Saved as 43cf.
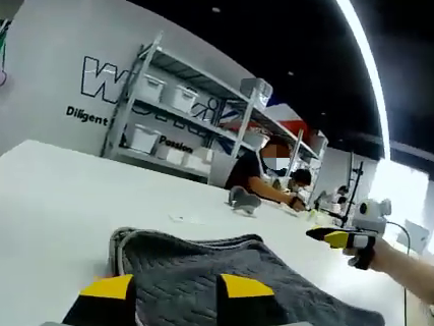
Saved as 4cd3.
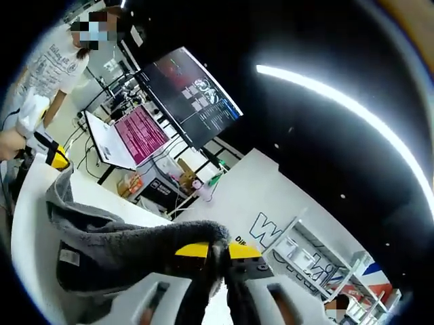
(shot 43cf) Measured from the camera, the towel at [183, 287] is 210mm away.
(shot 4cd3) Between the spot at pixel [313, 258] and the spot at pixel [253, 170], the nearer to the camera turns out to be the spot at pixel [313, 258].
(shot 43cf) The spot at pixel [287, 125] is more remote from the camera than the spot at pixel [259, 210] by 3539mm.
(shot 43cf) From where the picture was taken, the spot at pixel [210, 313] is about 182mm away.
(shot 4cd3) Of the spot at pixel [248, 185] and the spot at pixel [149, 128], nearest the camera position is the spot at pixel [149, 128].
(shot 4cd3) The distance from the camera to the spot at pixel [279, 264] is 2057mm.
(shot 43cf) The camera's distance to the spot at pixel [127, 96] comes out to 2273mm.
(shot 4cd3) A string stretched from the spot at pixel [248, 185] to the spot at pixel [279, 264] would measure 1704mm.
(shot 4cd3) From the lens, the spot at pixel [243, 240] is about 2474mm away.
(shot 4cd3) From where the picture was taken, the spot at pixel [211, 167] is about 3948mm away.
